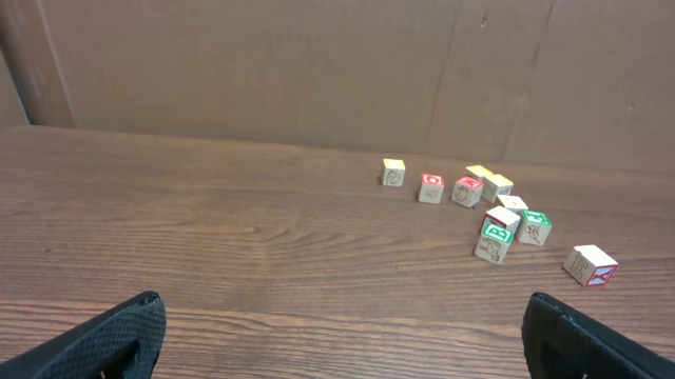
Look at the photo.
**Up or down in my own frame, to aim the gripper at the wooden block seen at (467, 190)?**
Move down.

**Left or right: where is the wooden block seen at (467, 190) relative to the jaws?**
Hmm, right.

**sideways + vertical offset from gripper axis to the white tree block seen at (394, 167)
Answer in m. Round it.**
Shift 0.08 metres right and 0.12 metres down.

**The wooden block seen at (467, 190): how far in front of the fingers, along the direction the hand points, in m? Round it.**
Approx. 0.35 metres.

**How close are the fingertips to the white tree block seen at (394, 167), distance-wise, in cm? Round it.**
Distance is 41 centimetres.

